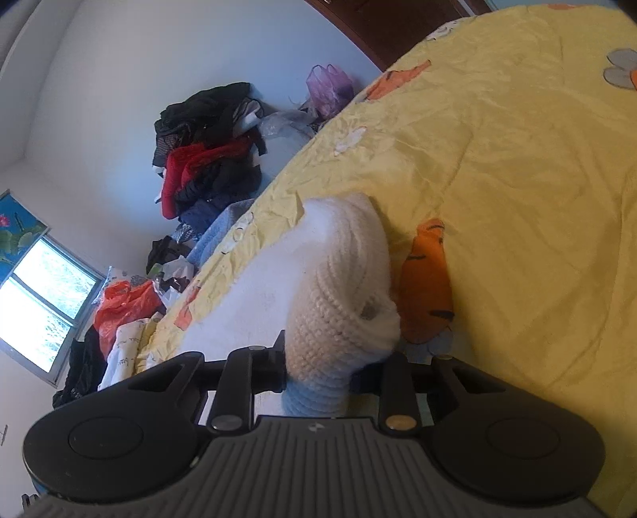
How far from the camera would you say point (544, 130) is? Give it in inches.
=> roughly 5.5 inches
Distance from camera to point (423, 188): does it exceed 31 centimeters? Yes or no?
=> no
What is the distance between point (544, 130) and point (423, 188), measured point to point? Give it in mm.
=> roughly 108 millimeters
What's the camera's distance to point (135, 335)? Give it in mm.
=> roughly 706 millimeters
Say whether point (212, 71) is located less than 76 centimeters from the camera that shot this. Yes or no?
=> no
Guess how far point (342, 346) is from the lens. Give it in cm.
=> roughly 9.6 centimeters
